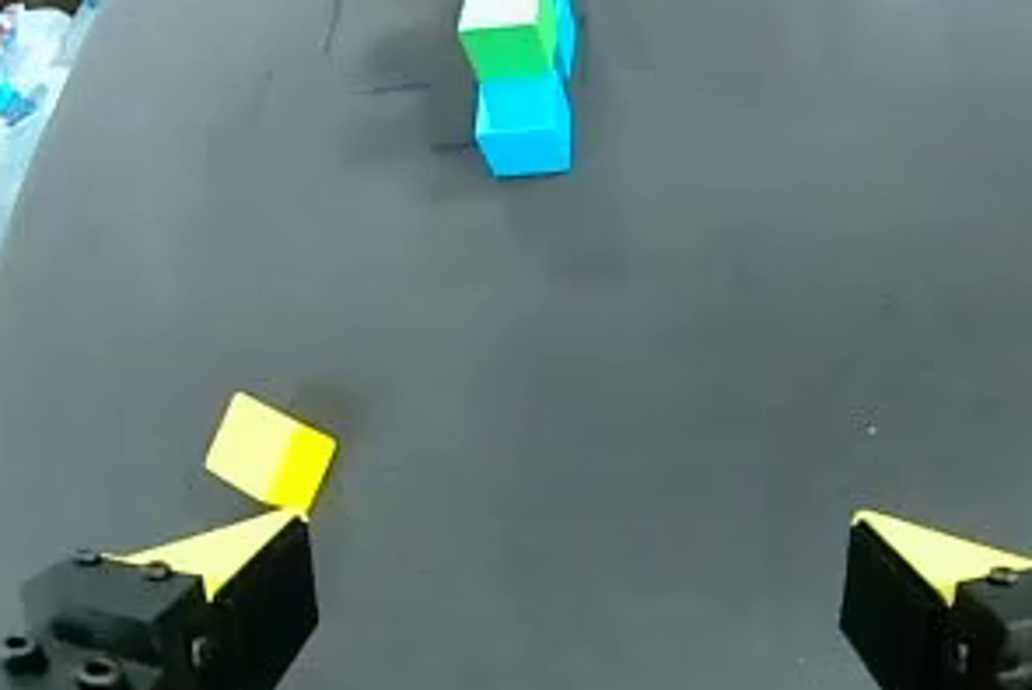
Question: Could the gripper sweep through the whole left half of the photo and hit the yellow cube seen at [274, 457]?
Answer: Yes

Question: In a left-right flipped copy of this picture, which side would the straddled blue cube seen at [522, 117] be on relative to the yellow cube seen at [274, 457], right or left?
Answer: Left

